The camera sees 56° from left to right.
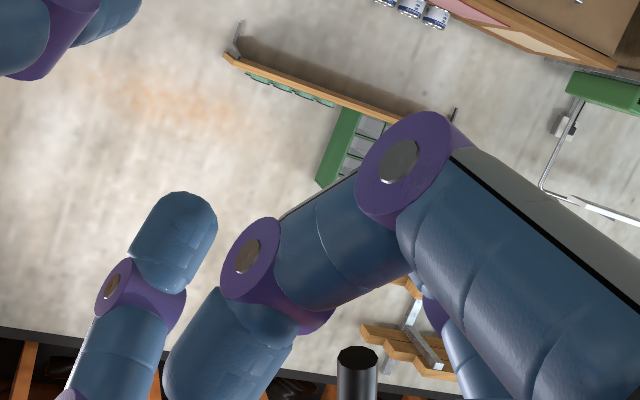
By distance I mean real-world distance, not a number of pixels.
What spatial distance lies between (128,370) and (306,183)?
1.986 meters

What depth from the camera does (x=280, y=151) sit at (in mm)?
2071

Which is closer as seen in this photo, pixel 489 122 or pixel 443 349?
pixel 489 122

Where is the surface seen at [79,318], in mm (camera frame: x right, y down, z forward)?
(-830, 409, 2060)

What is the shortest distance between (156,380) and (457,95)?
148.9cm

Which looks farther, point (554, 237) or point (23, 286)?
point (23, 286)

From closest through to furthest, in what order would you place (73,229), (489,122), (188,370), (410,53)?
(188,370)
(73,229)
(410,53)
(489,122)

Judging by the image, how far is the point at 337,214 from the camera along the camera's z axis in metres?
0.109

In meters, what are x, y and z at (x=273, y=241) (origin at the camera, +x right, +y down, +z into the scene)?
(-0.009, 0.008, 0.122)

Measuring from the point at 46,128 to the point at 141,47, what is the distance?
37.9cm

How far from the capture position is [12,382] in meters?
2.156

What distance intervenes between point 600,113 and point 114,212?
1.924 metres

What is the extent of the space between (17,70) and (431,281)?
81 millimetres

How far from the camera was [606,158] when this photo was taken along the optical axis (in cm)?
253.3

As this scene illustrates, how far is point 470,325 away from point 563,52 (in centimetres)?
198.7

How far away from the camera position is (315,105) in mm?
2051

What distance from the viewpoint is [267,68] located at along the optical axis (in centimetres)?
188.9

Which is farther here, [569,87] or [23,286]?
[569,87]

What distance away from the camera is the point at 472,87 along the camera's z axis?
7.265ft

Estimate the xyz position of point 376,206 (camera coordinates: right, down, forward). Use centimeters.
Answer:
(1.0, 0.1, 10.1)

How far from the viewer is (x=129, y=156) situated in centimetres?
191.9

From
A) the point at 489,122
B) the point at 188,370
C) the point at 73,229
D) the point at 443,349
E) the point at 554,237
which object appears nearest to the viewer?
the point at 554,237

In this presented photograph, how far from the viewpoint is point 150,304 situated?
174 millimetres
